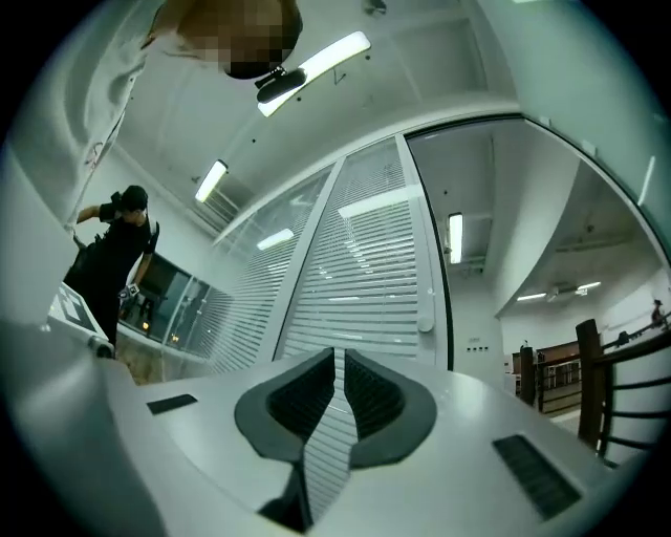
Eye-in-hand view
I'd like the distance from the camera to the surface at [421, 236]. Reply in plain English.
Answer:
In camera coordinates, the surface at [421, 236] has a depth of 36 cm.
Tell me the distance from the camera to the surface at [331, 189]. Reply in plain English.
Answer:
In camera coordinates, the surface at [331, 189] has a depth of 82 cm.
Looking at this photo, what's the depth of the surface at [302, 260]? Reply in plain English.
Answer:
From the viewpoint of this photo, the surface at [302, 260] is 60 cm away.
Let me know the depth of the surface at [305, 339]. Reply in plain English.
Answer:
From the viewpoint of this photo, the surface at [305, 339] is 42 cm away.
